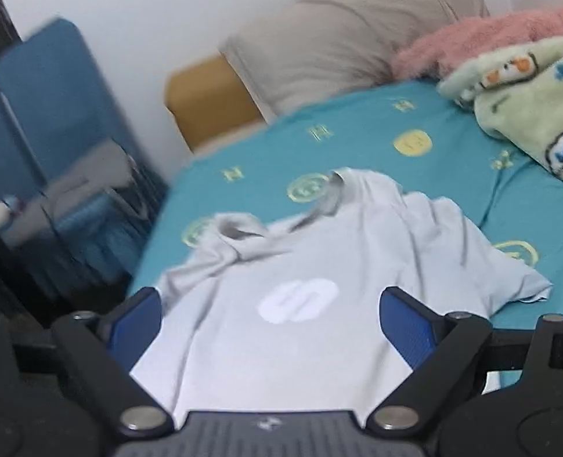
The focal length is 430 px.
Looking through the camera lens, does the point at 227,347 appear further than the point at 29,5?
No

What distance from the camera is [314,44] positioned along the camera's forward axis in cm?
96.2

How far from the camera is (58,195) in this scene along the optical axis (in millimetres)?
1125

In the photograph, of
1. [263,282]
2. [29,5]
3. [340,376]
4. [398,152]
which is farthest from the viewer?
[29,5]

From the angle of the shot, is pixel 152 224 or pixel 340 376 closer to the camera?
pixel 340 376

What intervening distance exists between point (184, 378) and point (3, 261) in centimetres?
57.3

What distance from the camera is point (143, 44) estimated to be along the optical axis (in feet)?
3.826

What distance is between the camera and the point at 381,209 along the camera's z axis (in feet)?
1.863

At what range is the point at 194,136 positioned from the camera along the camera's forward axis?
1164 millimetres

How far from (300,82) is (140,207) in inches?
21.51

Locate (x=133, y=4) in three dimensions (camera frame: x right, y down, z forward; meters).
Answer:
(-0.436, -0.651, 1.099)

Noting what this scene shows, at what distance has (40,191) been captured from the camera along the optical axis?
1346 millimetres

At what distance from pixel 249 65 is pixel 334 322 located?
774 mm

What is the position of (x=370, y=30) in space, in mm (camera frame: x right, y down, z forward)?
(215, -466, 938)

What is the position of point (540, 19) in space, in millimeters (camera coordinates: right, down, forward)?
(474, -366, 615)

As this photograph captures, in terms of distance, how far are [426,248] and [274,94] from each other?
0.649 metres

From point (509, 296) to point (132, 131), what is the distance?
48.55 inches

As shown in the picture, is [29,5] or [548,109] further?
[29,5]

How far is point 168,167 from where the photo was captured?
1.393m

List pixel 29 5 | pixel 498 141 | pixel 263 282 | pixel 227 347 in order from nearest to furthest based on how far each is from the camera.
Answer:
pixel 227 347 → pixel 263 282 → pixel 498 141 → pixel 29 5

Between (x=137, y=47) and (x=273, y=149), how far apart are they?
626 millimetres

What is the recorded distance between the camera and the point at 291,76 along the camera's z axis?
3.212 feet

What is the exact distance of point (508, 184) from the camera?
0.553 meters
